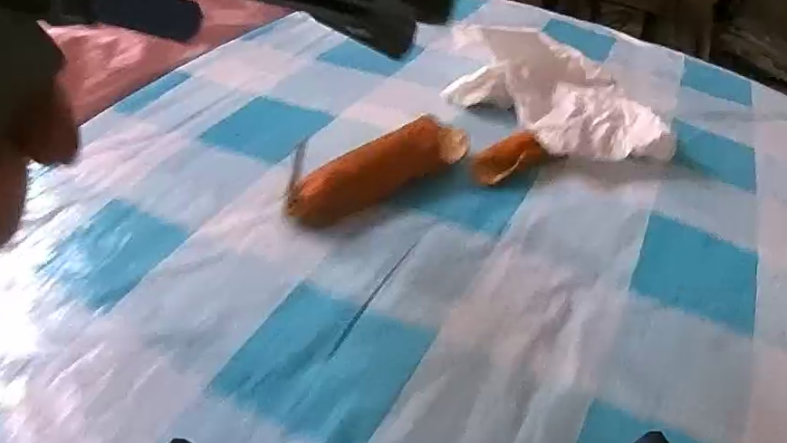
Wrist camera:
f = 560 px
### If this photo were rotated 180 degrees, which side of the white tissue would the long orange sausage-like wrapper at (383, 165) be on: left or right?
Right.

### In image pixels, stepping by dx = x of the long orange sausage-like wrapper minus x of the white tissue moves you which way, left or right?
Left.

